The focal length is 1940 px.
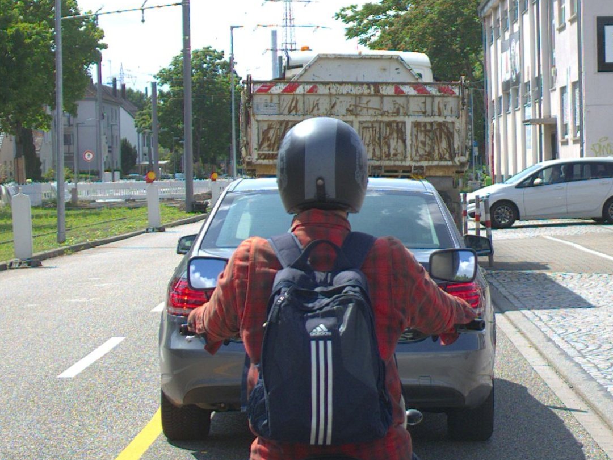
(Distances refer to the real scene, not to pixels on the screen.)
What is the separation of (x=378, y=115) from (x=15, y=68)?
5387cm

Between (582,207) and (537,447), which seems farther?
(582,207)

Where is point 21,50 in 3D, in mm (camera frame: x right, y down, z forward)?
(-10809, -6787, 74463)

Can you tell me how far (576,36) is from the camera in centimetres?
5514

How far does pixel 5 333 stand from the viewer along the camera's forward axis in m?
18.1

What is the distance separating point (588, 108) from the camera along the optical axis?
172 ft

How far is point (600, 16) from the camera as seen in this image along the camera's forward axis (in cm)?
4921

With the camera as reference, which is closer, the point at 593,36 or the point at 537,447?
the point at 537,447

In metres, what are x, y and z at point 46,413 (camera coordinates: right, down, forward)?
(-1.62, 1.14, 12.23)

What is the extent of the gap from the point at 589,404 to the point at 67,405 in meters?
3.39

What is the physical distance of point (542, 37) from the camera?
66511mm

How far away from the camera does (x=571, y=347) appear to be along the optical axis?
52.8 feet

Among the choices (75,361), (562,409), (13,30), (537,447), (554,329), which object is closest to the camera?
(537,447)

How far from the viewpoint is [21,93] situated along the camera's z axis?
247ft

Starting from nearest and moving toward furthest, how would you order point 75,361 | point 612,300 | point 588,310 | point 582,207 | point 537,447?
point 537,447
point 75,361
point 588,310
point 612,300
point 582,207

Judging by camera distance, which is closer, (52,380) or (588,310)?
(52,380)

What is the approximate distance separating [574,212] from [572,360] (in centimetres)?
3122

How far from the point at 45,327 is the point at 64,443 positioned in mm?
7787

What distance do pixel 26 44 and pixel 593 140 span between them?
2953 cm

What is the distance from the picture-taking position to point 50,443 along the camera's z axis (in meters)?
11.0

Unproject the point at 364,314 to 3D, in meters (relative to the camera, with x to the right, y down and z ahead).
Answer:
(0.14, 0.20, 4.68)

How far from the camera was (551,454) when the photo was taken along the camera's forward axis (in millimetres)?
10556

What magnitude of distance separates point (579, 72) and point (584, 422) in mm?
44118
